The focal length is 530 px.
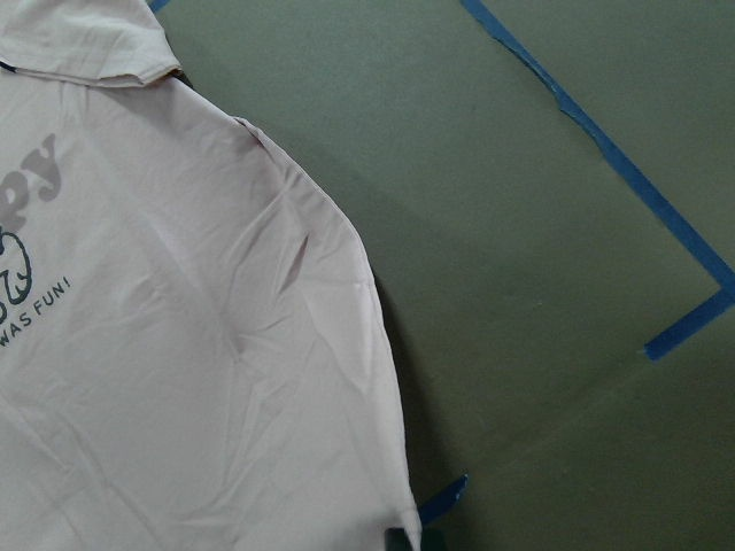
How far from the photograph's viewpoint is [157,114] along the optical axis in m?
0.385

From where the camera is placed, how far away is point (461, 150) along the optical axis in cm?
33.3

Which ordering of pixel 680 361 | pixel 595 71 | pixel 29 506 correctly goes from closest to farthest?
pixel 680 361 → pixel 595 71 → pixel 29 506

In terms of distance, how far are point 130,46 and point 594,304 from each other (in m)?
0.372

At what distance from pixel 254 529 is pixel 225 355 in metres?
0.104

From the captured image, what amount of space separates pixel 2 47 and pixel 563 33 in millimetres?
433

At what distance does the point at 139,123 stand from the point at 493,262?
0.271 meters

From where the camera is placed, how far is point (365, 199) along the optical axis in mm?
341

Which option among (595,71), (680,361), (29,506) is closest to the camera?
(680,361)

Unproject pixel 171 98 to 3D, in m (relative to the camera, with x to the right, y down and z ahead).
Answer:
(-0.143, -0.128, 0.385)

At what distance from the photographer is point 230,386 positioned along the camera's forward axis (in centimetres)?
33.3

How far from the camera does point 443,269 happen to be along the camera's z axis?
1.059 ft

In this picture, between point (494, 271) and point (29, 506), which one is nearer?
point (494, 271)

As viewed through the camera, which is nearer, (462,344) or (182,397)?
(462,344)

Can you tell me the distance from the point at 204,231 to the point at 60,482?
194mm

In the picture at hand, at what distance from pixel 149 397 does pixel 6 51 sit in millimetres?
314

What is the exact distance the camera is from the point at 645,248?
0.300 meters

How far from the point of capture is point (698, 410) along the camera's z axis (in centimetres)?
28.1

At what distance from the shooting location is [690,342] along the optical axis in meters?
0.287

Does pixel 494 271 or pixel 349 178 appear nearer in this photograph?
pixel 494 271

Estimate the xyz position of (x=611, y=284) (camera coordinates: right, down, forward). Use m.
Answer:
(0.137, 0.006, 0.300)

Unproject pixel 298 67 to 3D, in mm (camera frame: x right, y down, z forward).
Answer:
(-49, -144, 369)

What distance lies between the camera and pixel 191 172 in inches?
14.47
